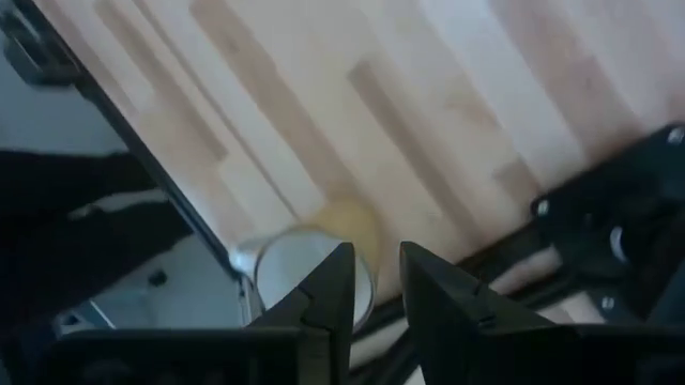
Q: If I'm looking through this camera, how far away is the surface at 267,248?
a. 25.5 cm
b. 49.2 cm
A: a
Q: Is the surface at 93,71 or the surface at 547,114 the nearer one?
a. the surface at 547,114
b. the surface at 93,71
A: a
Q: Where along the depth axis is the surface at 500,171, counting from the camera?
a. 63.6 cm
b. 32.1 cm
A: b
